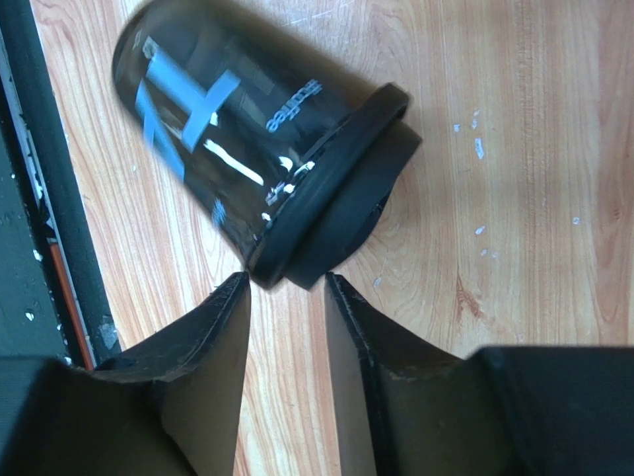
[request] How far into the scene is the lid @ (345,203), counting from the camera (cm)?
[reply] The camera is 12.9 cm from the lid @ (345,203).
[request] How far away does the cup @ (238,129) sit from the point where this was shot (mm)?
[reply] Around 132 mm.
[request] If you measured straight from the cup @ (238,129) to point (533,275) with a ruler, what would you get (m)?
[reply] Just about 0.156 m.
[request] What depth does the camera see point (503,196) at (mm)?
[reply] The camera is 200 mm from point (503,196).
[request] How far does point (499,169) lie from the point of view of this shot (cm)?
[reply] 19.7 cm or so.
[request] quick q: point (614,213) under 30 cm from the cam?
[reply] Yep.
